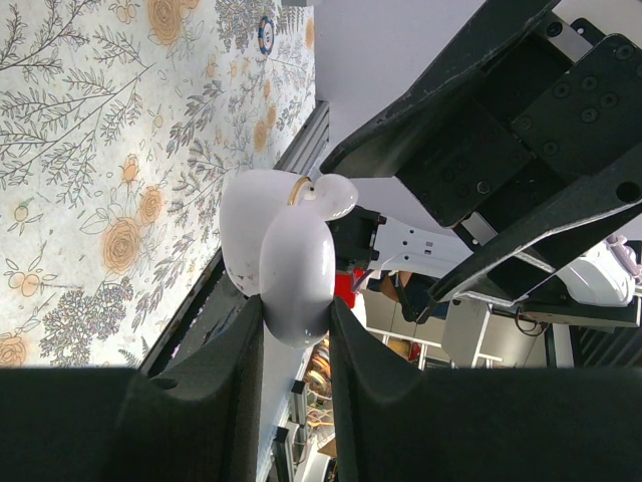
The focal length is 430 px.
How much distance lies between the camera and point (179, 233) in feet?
1.25

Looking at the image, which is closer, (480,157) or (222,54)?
(480,157)

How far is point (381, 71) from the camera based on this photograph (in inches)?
29.33

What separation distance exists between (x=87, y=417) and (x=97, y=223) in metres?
0.28

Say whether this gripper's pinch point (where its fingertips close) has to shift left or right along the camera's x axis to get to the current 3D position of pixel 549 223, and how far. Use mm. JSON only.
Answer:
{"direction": "right", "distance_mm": 84}

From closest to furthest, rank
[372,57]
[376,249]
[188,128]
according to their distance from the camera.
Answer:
[188,128]
[376,249]
[372,57]

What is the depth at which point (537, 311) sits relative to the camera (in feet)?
1.66

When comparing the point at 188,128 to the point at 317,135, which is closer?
the point at 188,128

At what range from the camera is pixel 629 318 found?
0.45 metres

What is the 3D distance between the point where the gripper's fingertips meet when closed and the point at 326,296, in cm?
1.9

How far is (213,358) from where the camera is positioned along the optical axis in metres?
0.09

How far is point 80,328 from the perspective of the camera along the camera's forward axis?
280 mm

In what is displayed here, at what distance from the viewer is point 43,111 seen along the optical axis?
0.23m

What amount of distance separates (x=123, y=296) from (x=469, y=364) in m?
1.05

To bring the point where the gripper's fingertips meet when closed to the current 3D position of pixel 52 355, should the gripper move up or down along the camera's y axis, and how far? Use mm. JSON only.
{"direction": "down", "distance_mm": 52}

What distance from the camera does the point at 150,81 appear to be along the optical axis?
1.007ft

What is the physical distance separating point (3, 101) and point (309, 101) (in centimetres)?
53.1

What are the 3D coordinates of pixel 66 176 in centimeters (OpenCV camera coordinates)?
(-15.0, -3.8, 24.8)

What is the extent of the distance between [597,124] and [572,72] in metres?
0.02

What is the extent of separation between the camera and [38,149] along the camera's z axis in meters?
0.23

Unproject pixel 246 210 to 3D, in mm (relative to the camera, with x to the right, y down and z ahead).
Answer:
(-24, -10, 139)

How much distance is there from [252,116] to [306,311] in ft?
1.32

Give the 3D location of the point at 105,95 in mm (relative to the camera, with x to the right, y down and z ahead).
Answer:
(-136, -92, 268)

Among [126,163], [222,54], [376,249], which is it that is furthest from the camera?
[376,249]

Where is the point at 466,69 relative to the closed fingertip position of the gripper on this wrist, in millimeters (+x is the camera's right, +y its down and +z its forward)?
(63, -86, 17)

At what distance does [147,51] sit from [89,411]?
32.0cm

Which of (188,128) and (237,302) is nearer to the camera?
(188,128)
